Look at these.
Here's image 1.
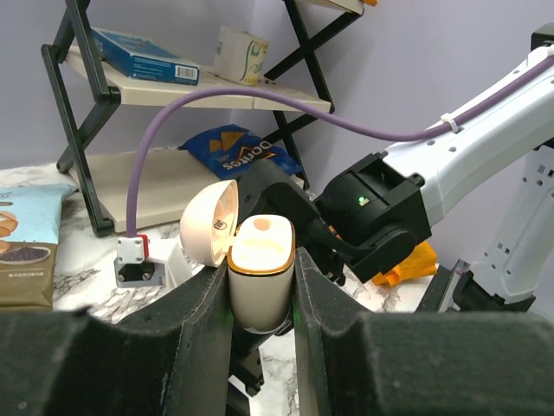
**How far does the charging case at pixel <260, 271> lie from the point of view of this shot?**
10.6 centimeters

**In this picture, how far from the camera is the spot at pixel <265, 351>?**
43.5 centimeters

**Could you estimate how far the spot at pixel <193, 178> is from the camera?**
72.3 centimeters

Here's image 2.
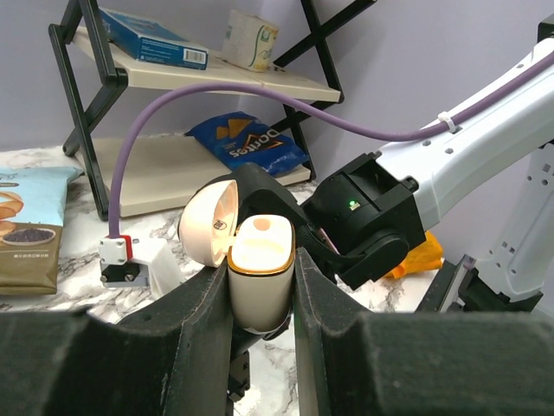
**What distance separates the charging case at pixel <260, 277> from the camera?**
10.6 centimeters

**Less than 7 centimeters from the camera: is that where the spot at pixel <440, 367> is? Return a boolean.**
true

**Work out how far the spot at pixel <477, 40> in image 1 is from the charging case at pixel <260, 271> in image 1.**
74.3 centimeters

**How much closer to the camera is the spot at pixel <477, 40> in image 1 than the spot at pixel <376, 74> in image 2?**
12.2 centimeters

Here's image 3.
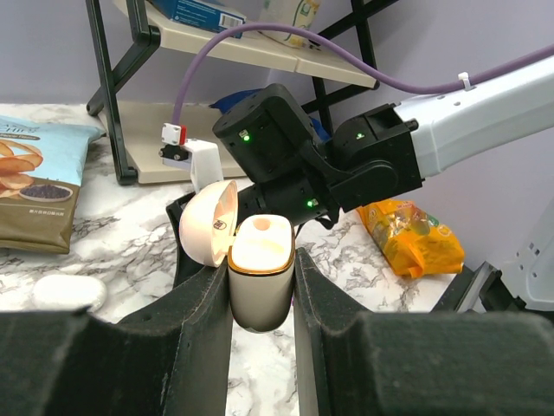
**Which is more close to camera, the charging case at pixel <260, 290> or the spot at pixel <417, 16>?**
the charging case at pixel <260, 290>

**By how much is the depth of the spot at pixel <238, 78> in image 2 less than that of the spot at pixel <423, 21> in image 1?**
11.5 centimeters

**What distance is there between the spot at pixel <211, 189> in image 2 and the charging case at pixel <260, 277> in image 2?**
3.6 centimeters

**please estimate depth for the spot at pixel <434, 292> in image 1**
65.9 centimeters

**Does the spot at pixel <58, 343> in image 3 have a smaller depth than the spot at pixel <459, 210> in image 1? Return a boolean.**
true

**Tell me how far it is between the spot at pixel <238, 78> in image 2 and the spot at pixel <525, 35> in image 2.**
51.6 centimeters

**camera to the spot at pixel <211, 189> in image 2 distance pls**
12.0 centimeters

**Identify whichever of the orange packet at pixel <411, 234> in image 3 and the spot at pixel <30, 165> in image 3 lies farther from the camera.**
the orange packet at pixel <411, 234> in image 3

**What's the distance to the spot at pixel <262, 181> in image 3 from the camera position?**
29.7 centimeters

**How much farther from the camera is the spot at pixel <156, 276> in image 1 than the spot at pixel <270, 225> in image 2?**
12.3 centimeters

